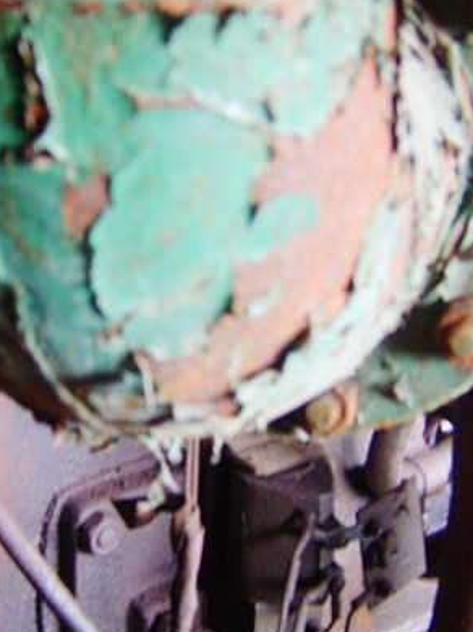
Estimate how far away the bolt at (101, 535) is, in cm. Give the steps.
Edges: (100, 507), (99, 556)
Actual size ≈ 3.2 cm
Size in pixels = √((100 − 99)² + (556 − 507)²) = 49 px
Focal length ≈ 1160 px
Distance from the camera = focal length × actual size ÷ size in pixels = 1160 × 3.2 ÷ 49 = 75.8 cm
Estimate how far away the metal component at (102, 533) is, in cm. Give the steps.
Edges: (101, 506), (101, 556)
Actual size ≈ 3.3 cm
Size in pixels = 556 − 506 = 50 px
Distance from the camera = focal length × actual size ÷ size in pixels = 1160 × 3.3 ÷ 50 = 76.6 cm
